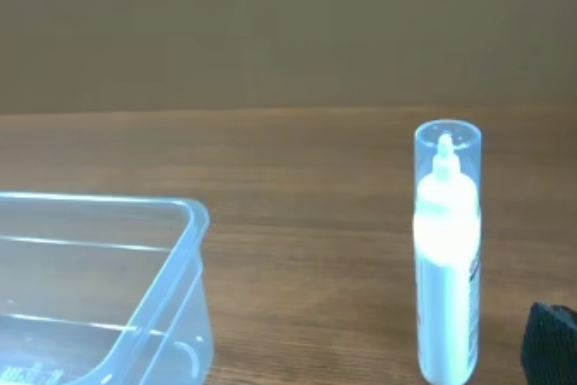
**Which way to the container located at (79, 265) from the tool tip, left or right?**
left

**What's the remaining forward stroke to the container located at (79, 265)? No need to be exact.**
20cm

